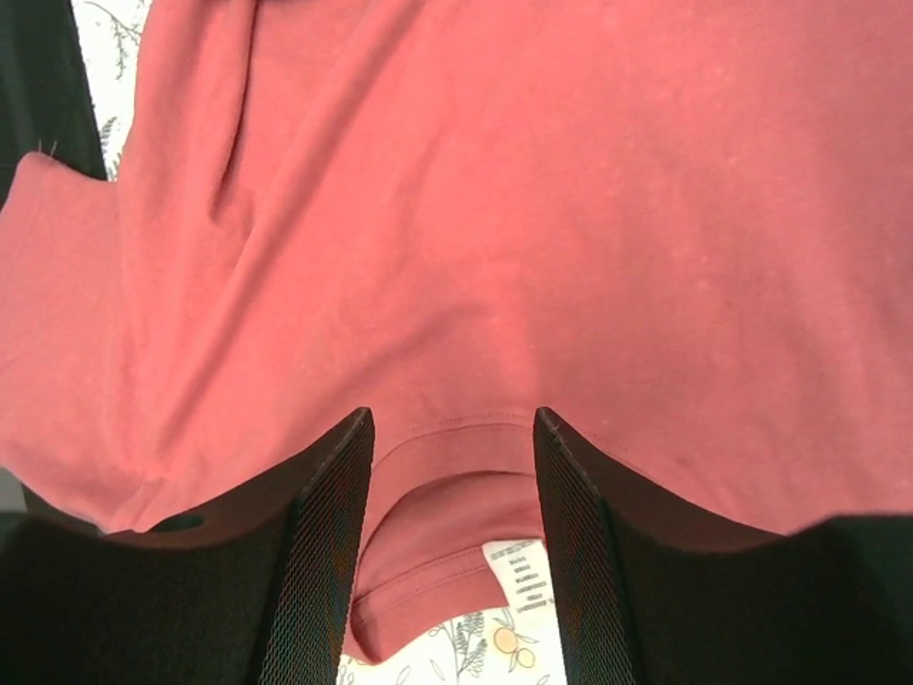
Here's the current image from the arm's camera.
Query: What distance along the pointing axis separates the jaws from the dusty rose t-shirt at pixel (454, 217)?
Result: Around 4.6 in.
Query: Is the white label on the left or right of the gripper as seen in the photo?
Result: Right.
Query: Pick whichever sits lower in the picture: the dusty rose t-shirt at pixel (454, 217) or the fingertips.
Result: The fingertips.
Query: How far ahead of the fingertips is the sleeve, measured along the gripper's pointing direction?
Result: Around 4.7 in.
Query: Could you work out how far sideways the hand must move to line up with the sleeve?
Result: Left 9.0 in.
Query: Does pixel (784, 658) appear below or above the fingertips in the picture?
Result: Below.
